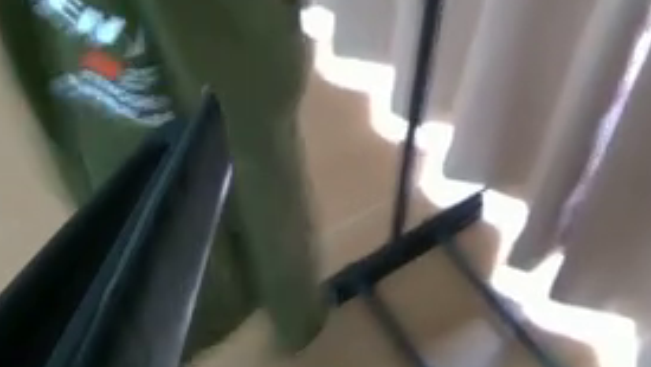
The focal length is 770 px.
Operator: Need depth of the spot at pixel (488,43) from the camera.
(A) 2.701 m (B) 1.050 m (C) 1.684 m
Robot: B
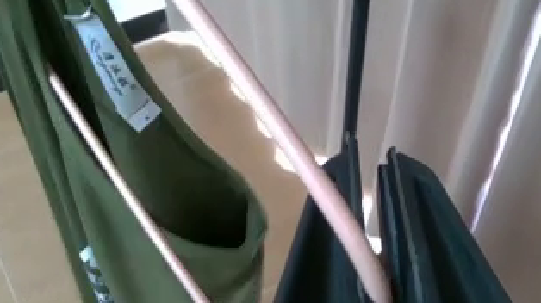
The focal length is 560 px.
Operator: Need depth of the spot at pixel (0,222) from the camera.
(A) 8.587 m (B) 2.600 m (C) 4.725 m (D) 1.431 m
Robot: D
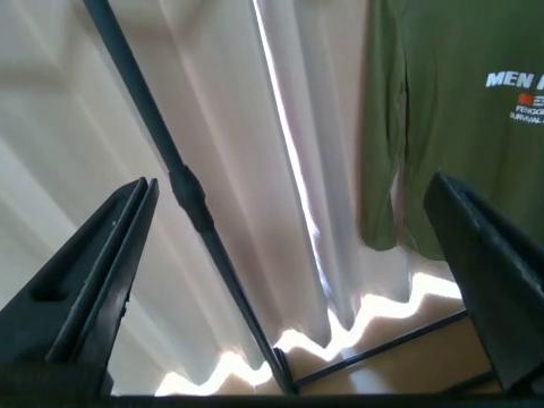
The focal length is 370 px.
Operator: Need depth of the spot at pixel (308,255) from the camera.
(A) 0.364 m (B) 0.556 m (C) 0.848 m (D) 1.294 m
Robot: C
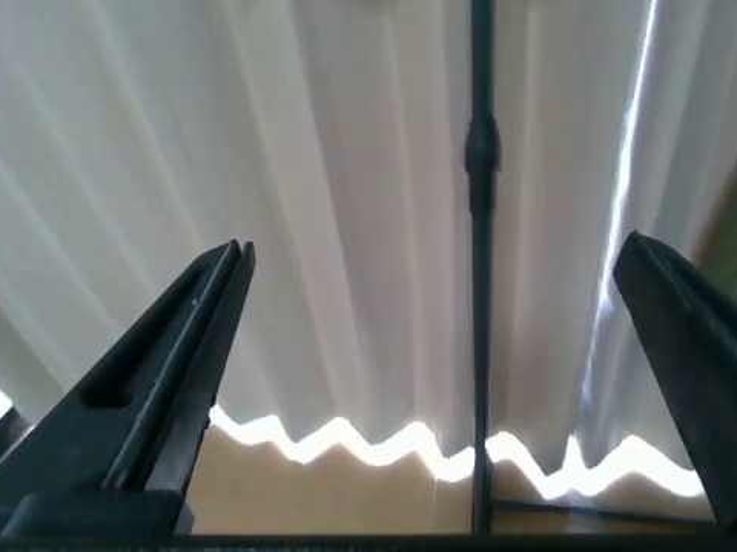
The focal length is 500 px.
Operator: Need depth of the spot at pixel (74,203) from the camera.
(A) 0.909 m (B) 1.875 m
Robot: A
